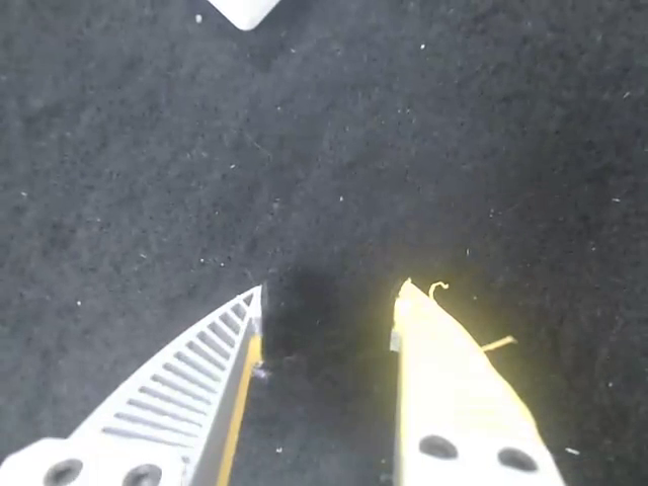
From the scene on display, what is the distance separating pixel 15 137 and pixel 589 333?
174 millimetres

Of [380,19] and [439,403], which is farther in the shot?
[380,19]

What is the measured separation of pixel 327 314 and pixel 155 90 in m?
0.079

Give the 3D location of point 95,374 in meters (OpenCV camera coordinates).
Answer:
(-0.062, 0.040, 0.133)

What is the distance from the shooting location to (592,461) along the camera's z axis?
0.139 metres

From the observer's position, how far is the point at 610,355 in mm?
137

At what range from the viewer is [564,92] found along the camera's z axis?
0.132m

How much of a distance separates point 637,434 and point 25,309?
18.5 cm

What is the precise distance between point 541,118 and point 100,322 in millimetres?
139

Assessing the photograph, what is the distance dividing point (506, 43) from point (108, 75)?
0.367 ft

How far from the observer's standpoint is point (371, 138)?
0.131 meters

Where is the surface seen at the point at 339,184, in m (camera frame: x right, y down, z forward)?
(0.008, -0.015, 0.131)

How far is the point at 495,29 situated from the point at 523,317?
83 millimetres

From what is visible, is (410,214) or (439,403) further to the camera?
(410,214)

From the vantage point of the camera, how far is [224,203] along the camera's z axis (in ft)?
0.429

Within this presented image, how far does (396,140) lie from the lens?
5.17 inches

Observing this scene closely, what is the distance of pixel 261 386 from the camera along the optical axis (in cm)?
13.5

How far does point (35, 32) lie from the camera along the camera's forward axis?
127 millimetres

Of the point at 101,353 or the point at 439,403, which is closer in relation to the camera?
the point at 439,403

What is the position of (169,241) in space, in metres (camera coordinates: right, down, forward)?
(-0.040, 0.002, 0.131)

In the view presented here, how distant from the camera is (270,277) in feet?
0.434
